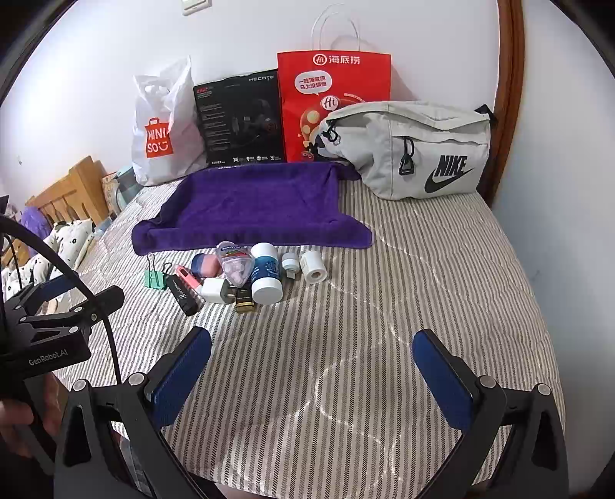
Along the camera's viewing axis, the striped bedspread at (423, 292) is 0.279 metres out.
The spot at (164, 314) has a depth from the camera of 0.269 metres.
The spot at (200, 175) appears at a camera distance of 0.467 metres.
Measured from the camera, the spot at (286, 313) is 0.270 metres away.
Of the spot at (431, 323) and the spot at (225, 408), the one sitting further away is the spot at (431, 323).
distance from the spot at (363, 154) to the striped bedspread at (423, 292) is roughly 0.257 metres
The z-distance from the camera to the spot at (363, 154) is 0.383 metres.
